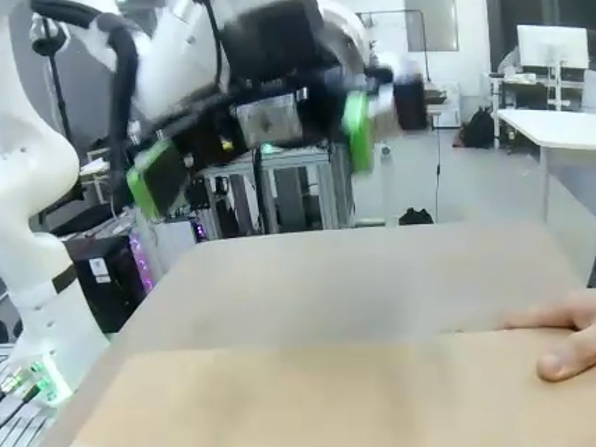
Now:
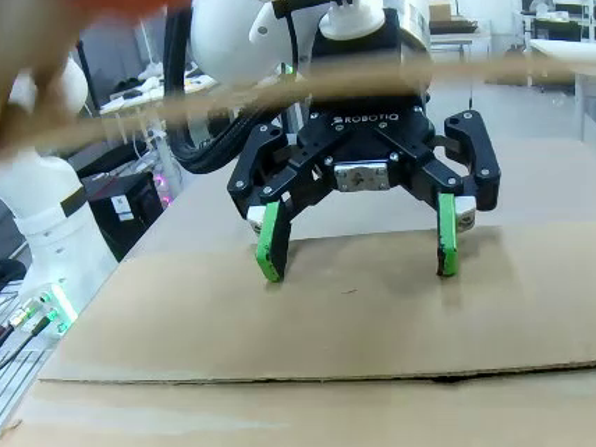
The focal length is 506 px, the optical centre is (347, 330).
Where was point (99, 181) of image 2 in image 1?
[77, 242]
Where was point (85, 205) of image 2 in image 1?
[75, 282]
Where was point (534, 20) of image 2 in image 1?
[501, 82]
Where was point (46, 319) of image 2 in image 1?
[36, 388]
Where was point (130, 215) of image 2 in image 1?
[107, 277]
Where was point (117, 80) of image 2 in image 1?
[94, 136]
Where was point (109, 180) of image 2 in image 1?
[86, 241]
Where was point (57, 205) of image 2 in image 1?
[49, 281]
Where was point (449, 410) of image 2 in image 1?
out of view
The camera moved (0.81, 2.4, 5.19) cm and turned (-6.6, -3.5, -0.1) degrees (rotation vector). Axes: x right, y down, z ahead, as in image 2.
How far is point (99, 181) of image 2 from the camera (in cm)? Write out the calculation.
Match in image 1: (77, 242)
Lens distortion: too large to triangulate
Depth by eye ≈ 194.8 cm
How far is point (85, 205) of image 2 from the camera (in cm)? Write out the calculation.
Match in image 1: (75, 282)
Lens distortion: too large to triangulate
Depth by eye ≈ 64.6 cm
